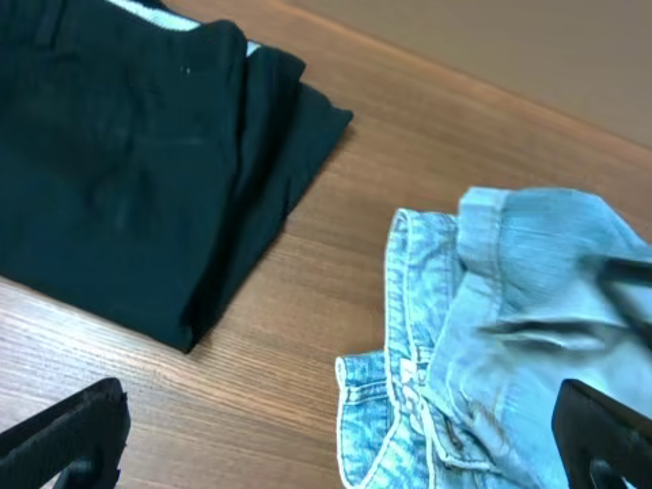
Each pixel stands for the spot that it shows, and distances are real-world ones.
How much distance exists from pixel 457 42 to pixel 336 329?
1.019ft

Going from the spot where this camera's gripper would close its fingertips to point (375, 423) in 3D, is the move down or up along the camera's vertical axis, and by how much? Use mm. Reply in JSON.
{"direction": "down", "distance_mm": 89}

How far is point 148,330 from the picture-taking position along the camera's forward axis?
28.8 cm

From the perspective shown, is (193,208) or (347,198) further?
(347,198)

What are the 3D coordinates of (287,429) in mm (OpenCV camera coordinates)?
(-27, 129, 308)

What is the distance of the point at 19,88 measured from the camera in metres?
0.32

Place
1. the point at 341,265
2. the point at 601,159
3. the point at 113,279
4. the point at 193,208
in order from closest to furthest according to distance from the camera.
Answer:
1. the point at 113,279
2. the point at 193,208
3. the point at 341,265
4. the point at 601,159

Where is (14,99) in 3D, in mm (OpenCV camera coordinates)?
(-216, -101, 313)

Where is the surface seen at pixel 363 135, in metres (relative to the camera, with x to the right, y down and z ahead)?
(0.035, -0.102, 0.411)

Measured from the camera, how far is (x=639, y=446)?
66 mm

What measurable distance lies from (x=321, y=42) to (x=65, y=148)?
0.849 ft

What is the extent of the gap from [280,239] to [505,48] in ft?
0.96

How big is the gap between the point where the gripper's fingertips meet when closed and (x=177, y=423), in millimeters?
243

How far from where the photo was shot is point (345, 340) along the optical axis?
33.7cm

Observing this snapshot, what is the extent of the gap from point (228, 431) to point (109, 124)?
0.24m

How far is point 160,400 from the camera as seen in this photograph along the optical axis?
0.989ft

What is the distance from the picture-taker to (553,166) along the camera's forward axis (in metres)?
0.44

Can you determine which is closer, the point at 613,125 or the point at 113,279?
the point at 113,279

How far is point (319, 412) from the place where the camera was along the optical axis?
0.32 metres

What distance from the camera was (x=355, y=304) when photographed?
34.9 centimetres

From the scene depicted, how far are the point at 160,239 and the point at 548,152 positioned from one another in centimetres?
38.0

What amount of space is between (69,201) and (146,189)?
0.155 feet

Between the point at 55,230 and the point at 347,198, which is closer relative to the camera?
the point at 55,230

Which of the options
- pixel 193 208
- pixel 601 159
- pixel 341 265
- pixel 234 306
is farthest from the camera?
pixel 601 159

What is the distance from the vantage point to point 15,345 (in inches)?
11.76

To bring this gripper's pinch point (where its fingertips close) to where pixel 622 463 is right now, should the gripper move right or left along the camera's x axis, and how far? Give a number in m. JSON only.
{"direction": "right", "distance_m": 0.047}

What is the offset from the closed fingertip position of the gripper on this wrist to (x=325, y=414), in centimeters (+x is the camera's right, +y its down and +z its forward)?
(-0.3, 8.8, 22.0)
